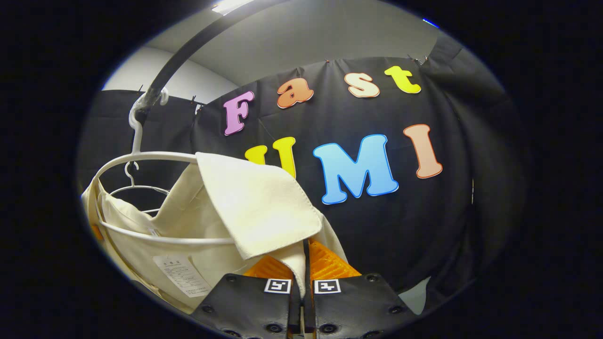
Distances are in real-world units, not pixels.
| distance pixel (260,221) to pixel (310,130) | 68.2 cm |
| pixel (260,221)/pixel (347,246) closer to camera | pixel (260,221) |
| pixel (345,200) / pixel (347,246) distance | 26.5 cm |
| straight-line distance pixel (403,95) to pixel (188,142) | 146.1 cm |
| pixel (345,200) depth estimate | 64.3 cm |
